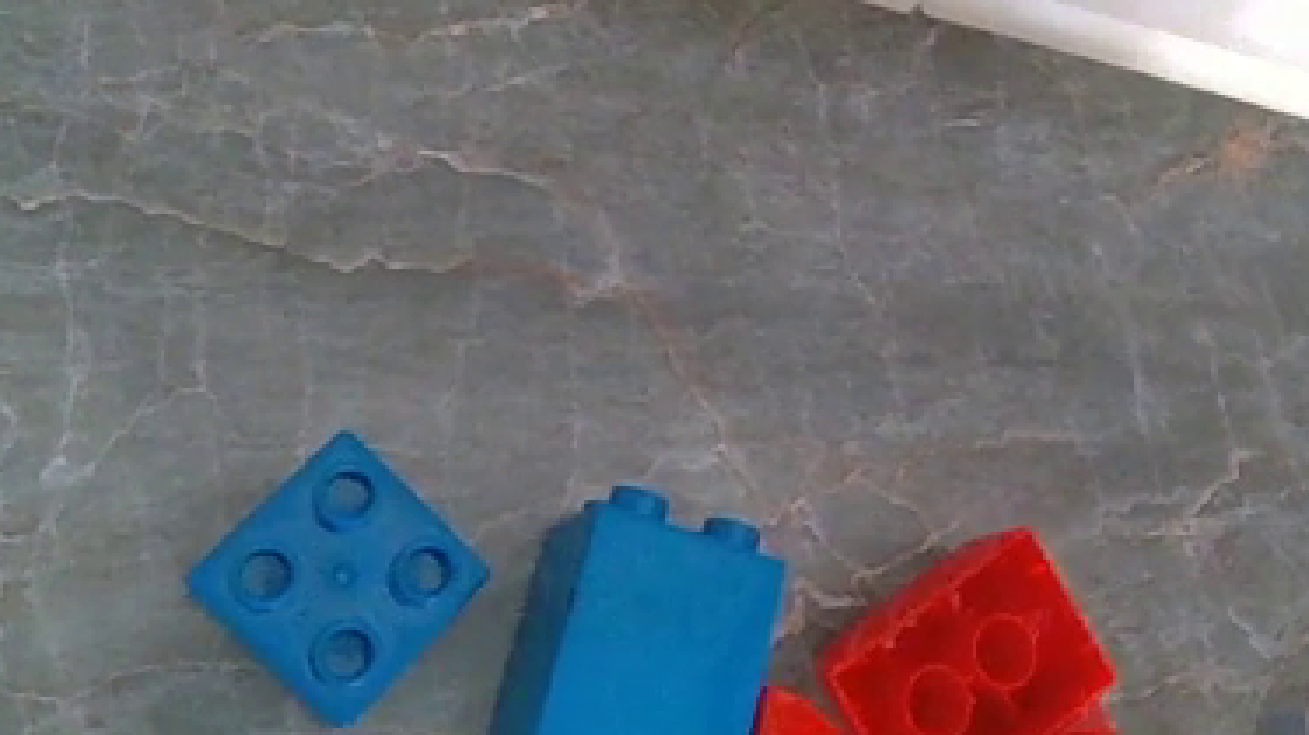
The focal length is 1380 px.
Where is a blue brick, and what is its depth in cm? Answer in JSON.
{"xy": [337, 582], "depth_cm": 20.0}
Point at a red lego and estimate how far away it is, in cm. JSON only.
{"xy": [974, 666], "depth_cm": 23.2}
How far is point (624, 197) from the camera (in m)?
0.25
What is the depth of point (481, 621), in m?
0.23
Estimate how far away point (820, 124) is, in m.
0.27
